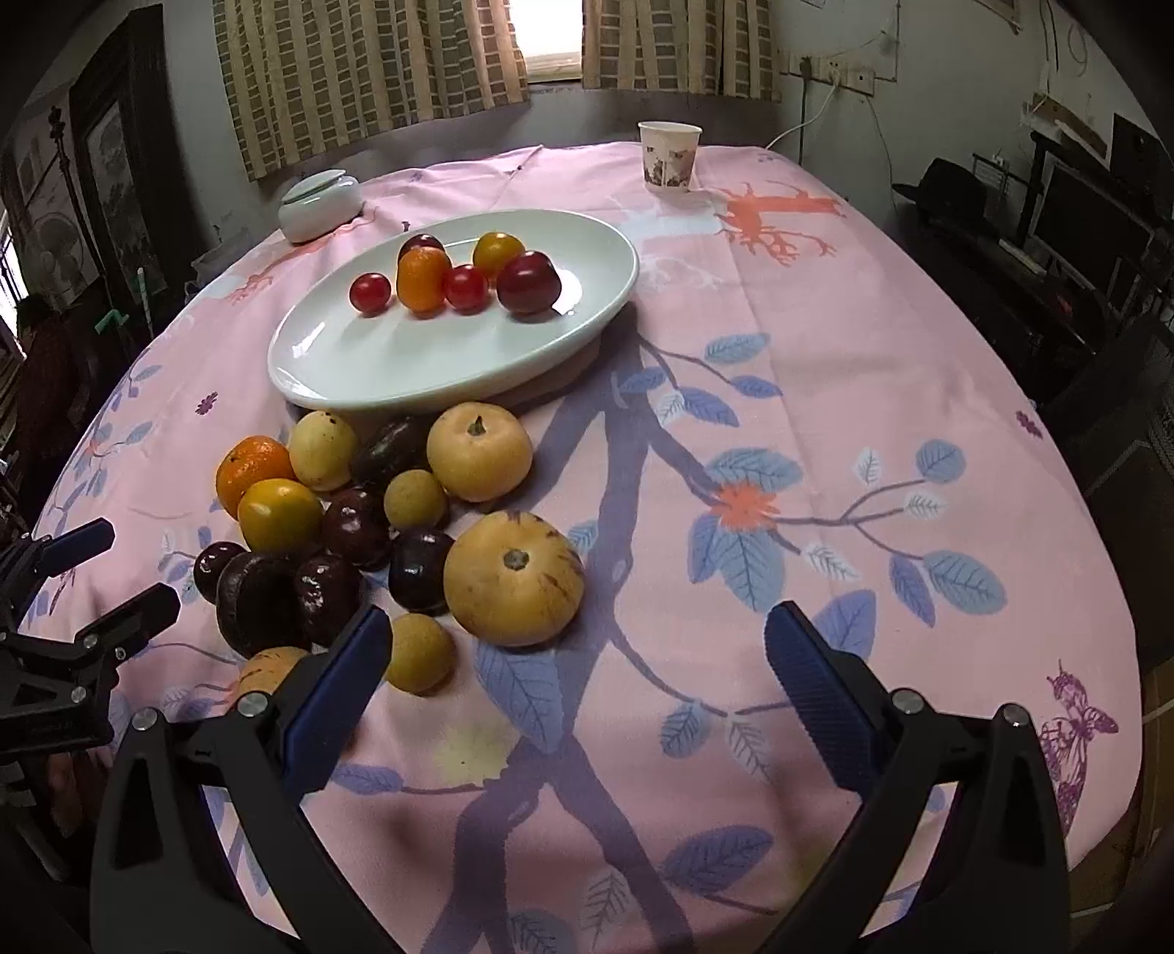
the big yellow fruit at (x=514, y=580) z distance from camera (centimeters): 13.6
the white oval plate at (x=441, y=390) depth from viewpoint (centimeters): 19.0
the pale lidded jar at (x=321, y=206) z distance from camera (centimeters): 48.1
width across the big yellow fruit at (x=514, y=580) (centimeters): 4.6
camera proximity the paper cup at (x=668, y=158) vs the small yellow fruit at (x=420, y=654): small yellow fruit
